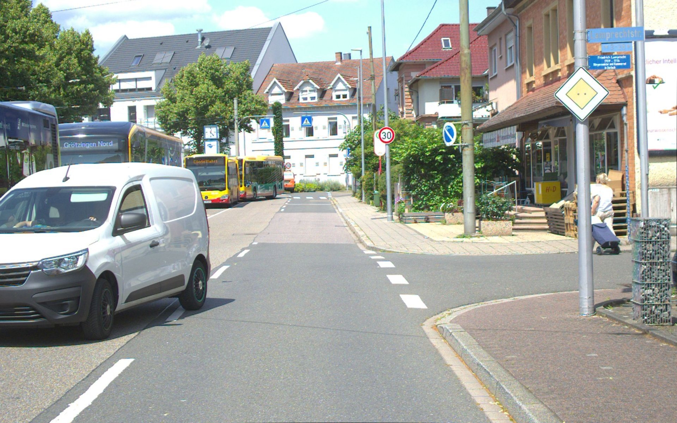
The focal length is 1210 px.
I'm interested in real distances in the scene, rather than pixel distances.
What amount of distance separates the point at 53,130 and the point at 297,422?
14915 mm

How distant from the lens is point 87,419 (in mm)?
8043

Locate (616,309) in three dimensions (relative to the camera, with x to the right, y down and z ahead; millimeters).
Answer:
(3053, 1112, 13186)

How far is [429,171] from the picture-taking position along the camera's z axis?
41.6 meters

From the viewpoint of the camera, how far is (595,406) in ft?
25.4

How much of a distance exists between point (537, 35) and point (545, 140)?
3937 millimetres

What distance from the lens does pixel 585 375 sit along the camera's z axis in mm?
8928

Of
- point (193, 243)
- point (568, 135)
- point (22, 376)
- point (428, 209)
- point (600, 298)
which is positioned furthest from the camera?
point (428, 209)

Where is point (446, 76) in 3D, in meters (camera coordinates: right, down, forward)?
(6.66, -7.82, 72.68)

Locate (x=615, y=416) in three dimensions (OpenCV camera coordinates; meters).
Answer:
(1.73, 1.29, 7.50)

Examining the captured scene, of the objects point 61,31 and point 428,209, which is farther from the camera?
point 61,31

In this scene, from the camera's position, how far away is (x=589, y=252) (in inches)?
990

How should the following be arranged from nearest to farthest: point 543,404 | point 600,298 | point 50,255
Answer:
point 543,404 < point 50,255 < point 600,298

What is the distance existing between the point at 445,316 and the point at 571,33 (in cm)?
2206

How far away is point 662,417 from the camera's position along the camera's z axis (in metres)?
7.32

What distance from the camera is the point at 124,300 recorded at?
12292 millimetres

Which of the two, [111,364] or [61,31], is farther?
[61,31]

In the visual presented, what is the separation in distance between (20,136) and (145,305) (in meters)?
7.29

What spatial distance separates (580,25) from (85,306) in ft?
81.4

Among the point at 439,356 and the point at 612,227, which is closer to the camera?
the point at 439,356

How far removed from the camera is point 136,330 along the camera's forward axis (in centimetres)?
1278

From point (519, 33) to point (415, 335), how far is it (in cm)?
3404

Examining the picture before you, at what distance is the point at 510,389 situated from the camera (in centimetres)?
850
